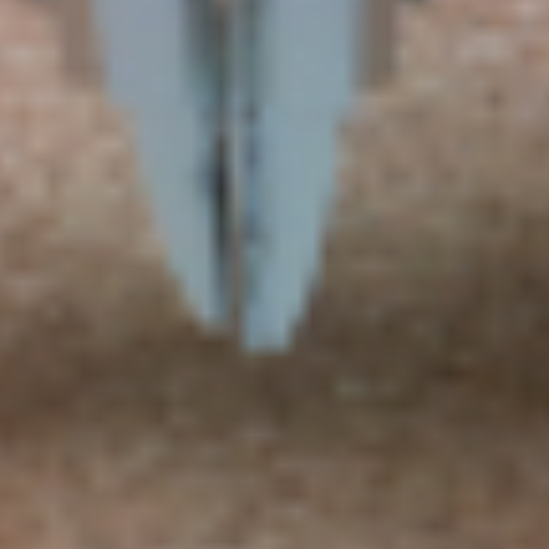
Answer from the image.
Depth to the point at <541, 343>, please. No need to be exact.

194mm.

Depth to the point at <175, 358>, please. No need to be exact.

198mm.

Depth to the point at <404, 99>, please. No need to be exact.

220mm.

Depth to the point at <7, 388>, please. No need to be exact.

197mm.

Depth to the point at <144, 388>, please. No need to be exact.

195mm.

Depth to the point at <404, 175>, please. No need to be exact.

212mm.

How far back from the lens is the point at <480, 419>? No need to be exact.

189mm.

